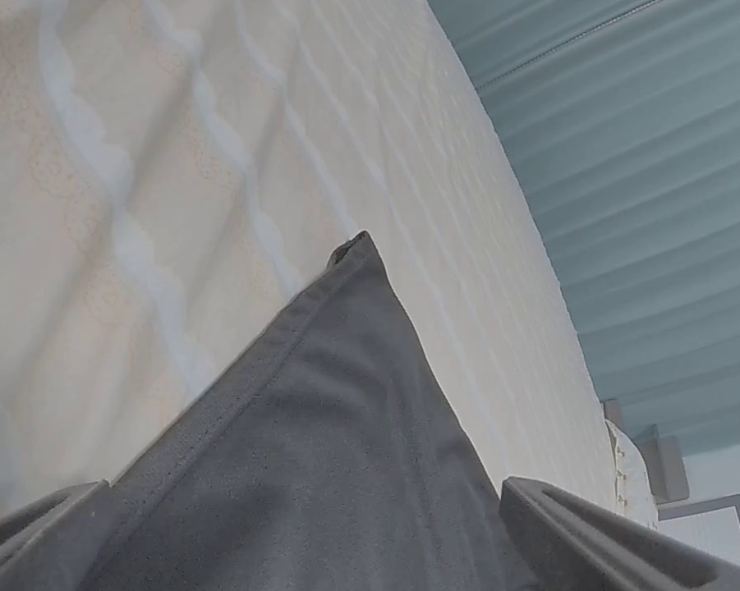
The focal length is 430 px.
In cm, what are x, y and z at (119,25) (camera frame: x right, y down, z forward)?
(-11.2, -12.6, 15.3)

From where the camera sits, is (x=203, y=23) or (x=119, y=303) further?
(x=203, y=23)

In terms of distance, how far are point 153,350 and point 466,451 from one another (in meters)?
0.226

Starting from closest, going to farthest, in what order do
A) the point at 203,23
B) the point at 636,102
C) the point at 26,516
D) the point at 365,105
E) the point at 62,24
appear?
the point at 26,516
the point at 62,24
the point at 203,23
the point at 365,105
the point at 636,102

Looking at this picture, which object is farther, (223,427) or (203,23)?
(203,23)

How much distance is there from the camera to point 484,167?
2.509 feet

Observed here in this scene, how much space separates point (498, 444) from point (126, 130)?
14.95 inches

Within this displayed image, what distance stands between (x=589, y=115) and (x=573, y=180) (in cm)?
22.6

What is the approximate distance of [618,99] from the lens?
123.6 cm

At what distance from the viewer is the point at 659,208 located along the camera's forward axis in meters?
1.312

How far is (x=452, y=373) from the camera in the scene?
332 millimetres

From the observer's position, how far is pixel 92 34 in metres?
0.139

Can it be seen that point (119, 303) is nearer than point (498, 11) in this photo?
Yes

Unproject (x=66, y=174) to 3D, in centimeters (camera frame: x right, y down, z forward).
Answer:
(-10.4, -4.2, 12.1)

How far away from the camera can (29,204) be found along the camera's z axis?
108 millimetres

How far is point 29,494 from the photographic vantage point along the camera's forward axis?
0.284ft

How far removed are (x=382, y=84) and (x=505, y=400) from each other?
0.356 meters

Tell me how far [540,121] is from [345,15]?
1.159m

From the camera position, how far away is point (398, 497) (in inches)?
8.80

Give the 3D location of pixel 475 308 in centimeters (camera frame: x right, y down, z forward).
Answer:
(10.9, 1.3, 43.9)

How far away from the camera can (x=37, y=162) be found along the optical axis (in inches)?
4.43

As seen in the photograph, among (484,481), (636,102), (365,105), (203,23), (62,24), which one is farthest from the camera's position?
(636,102)

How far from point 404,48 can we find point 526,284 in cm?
43.2
